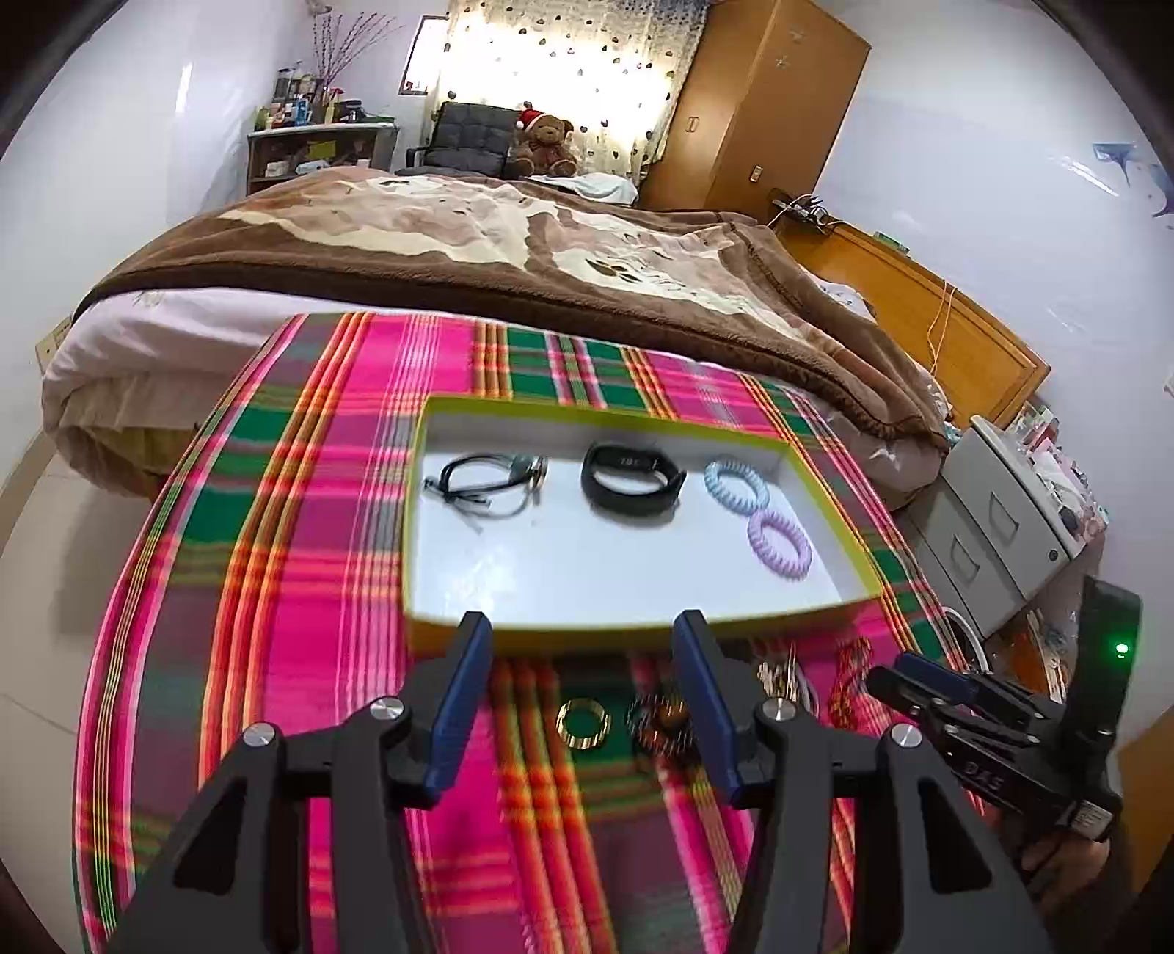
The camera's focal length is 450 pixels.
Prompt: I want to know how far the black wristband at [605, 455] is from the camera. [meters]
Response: The camera sees the black wristband at [605, 455] at a depth of 0.288 m.

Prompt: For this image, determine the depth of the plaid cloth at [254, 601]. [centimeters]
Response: The range from the camera to the plaid cloth at [254, 601] is 16.4 cm.

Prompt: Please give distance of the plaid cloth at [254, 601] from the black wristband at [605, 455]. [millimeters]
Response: The straight-line distance between the plaid cloth at [254, 601] and the black wristband at [605, 455] is 220 mm.

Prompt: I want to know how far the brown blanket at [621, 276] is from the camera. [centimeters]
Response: From the viewpoint of this photo, the brown blanket at [621, 276] is 87.9 cm away.

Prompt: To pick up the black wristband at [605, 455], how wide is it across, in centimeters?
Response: The width across the black wristband at [605, 455] works out to 6.1 cm.

